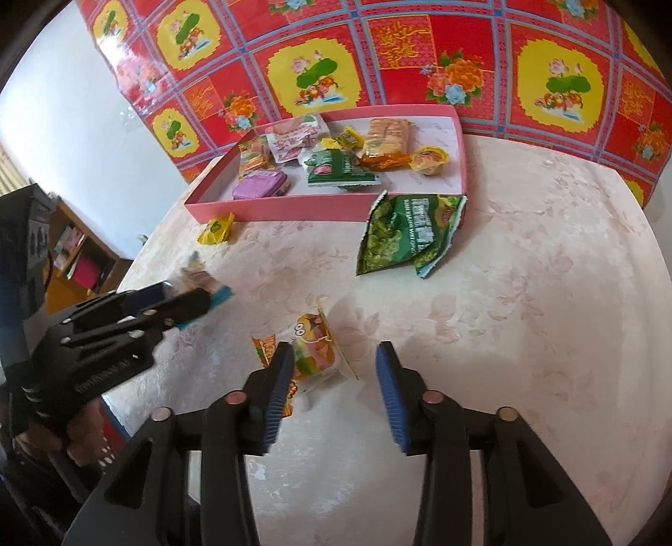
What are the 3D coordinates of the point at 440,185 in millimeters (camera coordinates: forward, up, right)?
(193, 81, 87)

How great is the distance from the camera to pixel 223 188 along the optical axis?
11.41 inches

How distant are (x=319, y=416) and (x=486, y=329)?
0.344ft

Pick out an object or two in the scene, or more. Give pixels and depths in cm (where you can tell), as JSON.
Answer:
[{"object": "wooden shelf", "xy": [80, 256]}, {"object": "green pea packet", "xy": [411, 235], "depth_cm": 14.0}, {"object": "orange cartoon packet", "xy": [313, 348], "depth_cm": 12.8}]

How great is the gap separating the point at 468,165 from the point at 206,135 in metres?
0.395

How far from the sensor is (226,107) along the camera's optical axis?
29.0 centimetres

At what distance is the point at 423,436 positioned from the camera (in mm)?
62

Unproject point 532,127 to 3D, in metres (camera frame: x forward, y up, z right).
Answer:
(0.190, 0.176, 0.223)

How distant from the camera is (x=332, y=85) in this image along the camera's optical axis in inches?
9.41

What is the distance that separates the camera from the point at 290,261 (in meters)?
0.192

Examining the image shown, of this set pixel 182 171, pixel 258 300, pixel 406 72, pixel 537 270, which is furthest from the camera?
pixel 182 171

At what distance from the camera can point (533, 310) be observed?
122mm

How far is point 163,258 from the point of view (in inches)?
10.01

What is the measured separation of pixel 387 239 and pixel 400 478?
133mm

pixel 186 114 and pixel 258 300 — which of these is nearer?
pixel 258 300

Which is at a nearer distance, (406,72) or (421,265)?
(421,265)

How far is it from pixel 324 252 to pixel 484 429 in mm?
154

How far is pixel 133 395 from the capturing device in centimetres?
16.3
